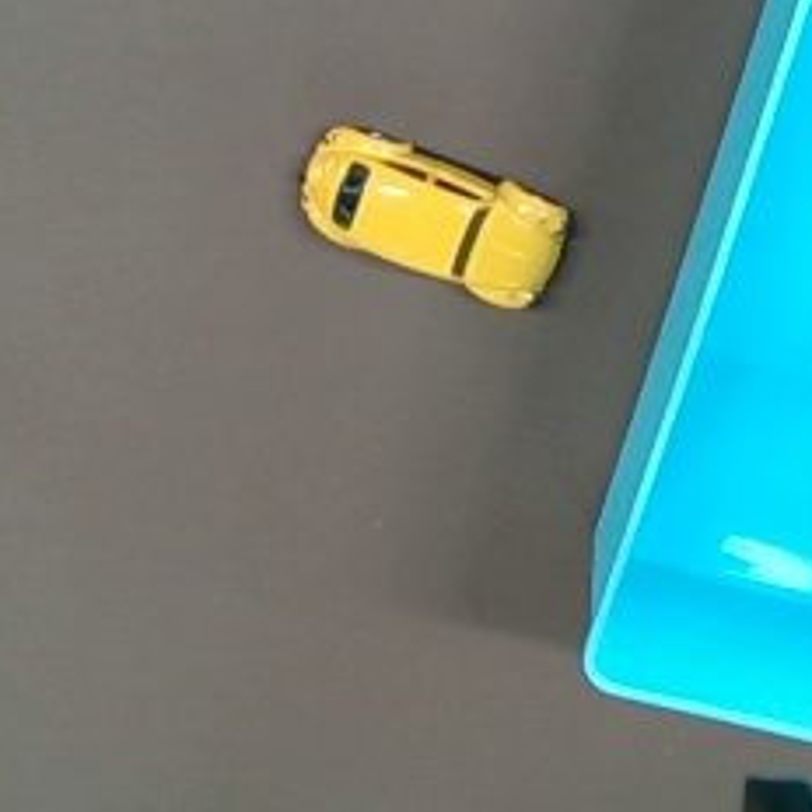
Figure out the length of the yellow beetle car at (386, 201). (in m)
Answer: 0.105m
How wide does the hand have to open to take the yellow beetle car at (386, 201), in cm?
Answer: 4.6cm
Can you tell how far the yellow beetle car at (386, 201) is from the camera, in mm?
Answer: 529mm
